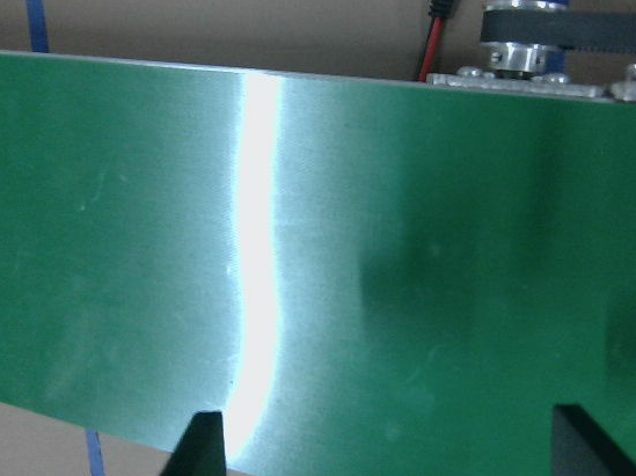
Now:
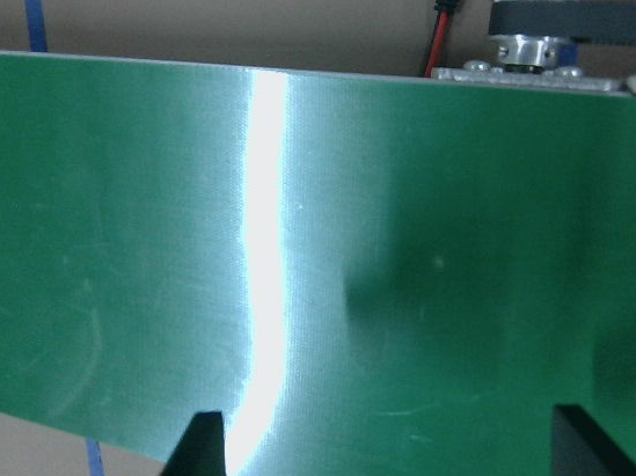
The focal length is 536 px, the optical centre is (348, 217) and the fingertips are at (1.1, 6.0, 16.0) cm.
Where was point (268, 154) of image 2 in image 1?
[263, 154]
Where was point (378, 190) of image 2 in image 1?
[374, 187]
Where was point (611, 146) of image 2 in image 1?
[596, 148]
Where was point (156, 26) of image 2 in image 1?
[154, 26]
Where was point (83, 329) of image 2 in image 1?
[76, 320]
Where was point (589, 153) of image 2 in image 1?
[575, 154]
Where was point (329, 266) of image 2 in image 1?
[324, 260]
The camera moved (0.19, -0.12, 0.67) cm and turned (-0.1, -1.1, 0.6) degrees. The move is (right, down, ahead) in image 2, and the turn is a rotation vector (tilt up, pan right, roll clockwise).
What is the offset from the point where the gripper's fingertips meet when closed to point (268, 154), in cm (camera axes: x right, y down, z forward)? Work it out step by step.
Same point in image 1: (263, 154)
Lens distortion: small
Corrected for the turn = (263, 154) rotated by (0.1, 1.1, -0.6) degrees = (273, 154)
Disparity in x = 273 - 268 = 5 px, too small to triangulate
Estimated depth ~ 17.4 cm
Right of the camera = (x - centre x) * depth / focal length = (268 - 348) * 17.4 / 536 = -2.6 cm
Down from the camera = (y - centre y) * depth / focal length = (154 - 217) * 17.4 / 536 = -2.0 cm
Offset = (right, down, depth) - fingertips = (-2.6, -2.0, 17.4) - (1.1, 6.0, 16.0) = (-3.7, -8.0, 1.4) cm
Between the fingers? no
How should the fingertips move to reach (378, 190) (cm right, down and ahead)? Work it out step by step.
Same point in image 1: (374, 187)
Lens distortion: small
Corrected for the turn = (374, 187) rotated by (0.1, 1.1, -0.6) degrees = (384, 186)
Disparity in x = 384 - 378 = 6 px, too small to triangulate
Estimated depth ~ 16.6 cm
Right of the camera = (x - centre x) * depth / focal length = (378 - 348) * 16.6 / 536 = 0.9 cm
Down from the camera = (y - centre y) * depth / focal length = (190 - 217) * 16.6 / 536 = -0.8 cm
Offset = (right, down, depth) - fingertips = (0.9, -0.8, 16.6) - (1.1, 6.0, 16.0) = (-0.2, -6.8, 0.6) cm
Between the fingers? no
